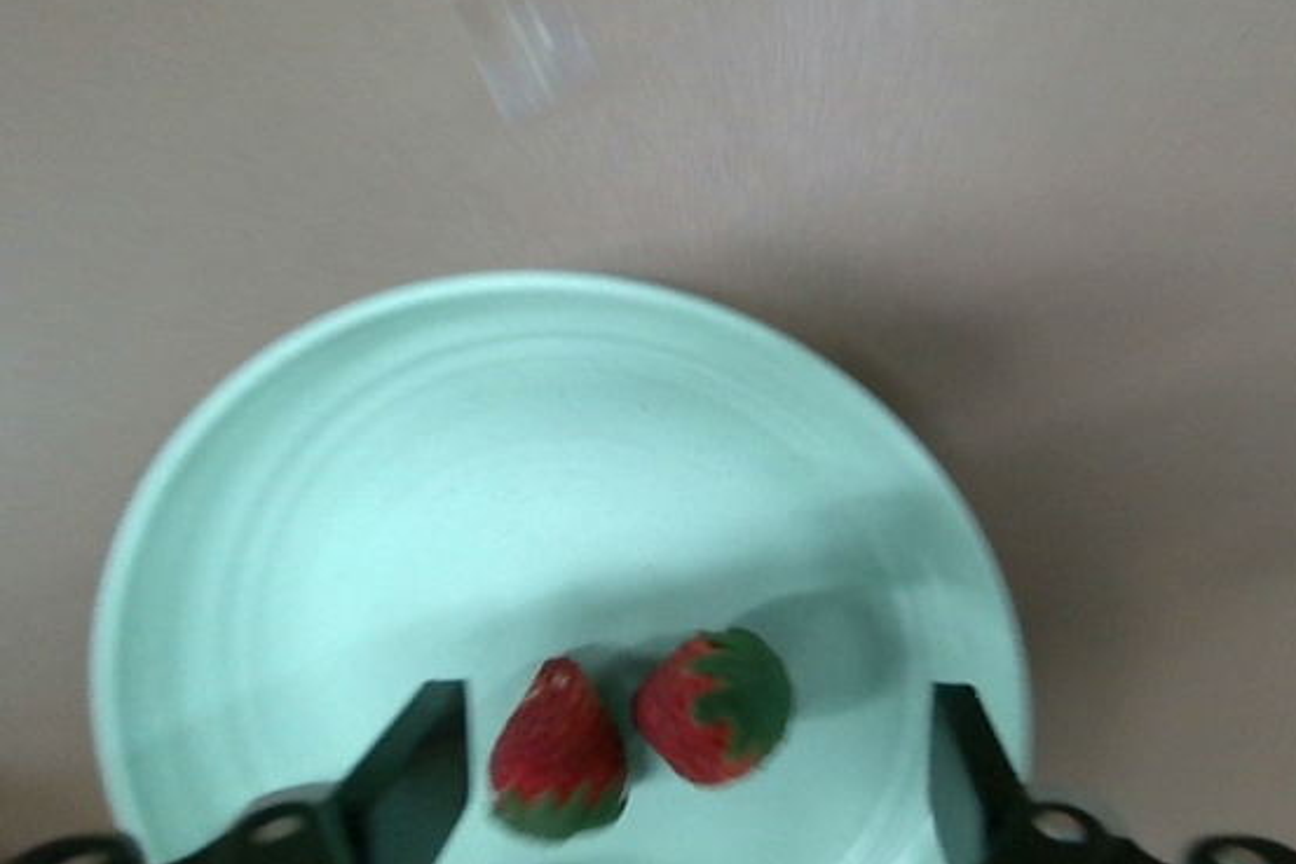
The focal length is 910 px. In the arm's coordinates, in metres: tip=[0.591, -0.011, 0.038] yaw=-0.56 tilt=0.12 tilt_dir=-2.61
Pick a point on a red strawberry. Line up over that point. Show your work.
Red strawberry: pixel (715, 701)
Going straight down, the gripper lands at: (716, 633)
Offset right in the picture ~ 0.001 m
Offset up in the picture ~ -0.009 m
Picture right, in the arm's axes = (cos(yaw), sin(yaw)) = (cos(-0.56), sin(-0.56)) = (0.847, -0.531)
Picture up, in the arm's axes = (-sin(yaw), cos(yaw)) = (0.531, 0.847)
Move = offset right * picture right + offset up * picture up = 0.001 * (0.847, -0.531) + (-0.009) * (0.531, 0.847) = (-0.004, -0.008) m
New position = tip + move = (0.591, -0.011) + (-0.004, -0.008) = (0.587, -0.019) m
Length of the move = sqrt((-0.004)**2 + (-0.008)**2) = 0.009 m
Already lined up (within 0.02 m)? 0.009 < 0.02, so yes
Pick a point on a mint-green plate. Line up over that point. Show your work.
Mint-green plate: pixel (481, 476)
Going straight down, the gripper lands at: (716, 633)
Offset right in the picture ~ -0.053 m
Offset up in the picture ~ 0.032 m
Picture right, in the arm's axes = (cos(yaw), sin(yaw)) = (cos(-0.56), sin(-0.56)) = (0.847, -0.531)
Picture up, in the arm's axes = (-sin(yaw), cos(yaw)) = (0.531, 0.847)
Move = offset right * picture right + offset up * picture up = -0.053 * (0.847, -0.531) + 0.032 * (0.531, 0.847) = (-0.028, 0.055) m
New position = tip + move = (0.591, -0.011) + (-0.028, 0.055) = (0.563, 0.044) m
Length of the move = sqrt((-0.028)**2 + 0.055**2) = 0.062 m
Already lined up (within 0.02 m)? 0.062 >= 0.02, so no
